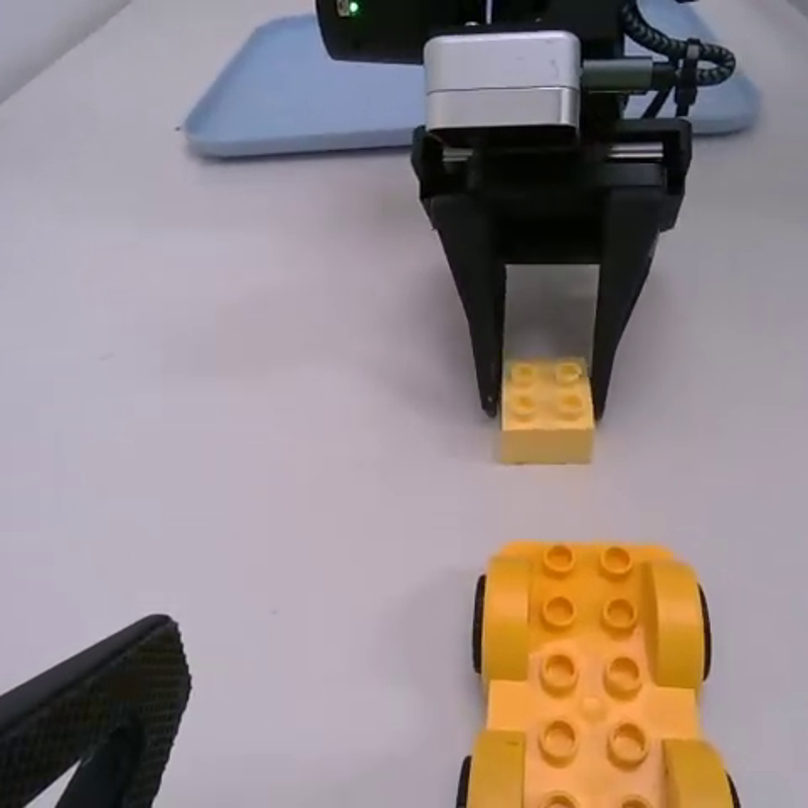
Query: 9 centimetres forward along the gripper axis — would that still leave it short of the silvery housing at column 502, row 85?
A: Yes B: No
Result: A
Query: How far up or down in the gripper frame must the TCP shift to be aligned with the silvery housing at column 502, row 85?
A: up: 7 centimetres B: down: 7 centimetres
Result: A
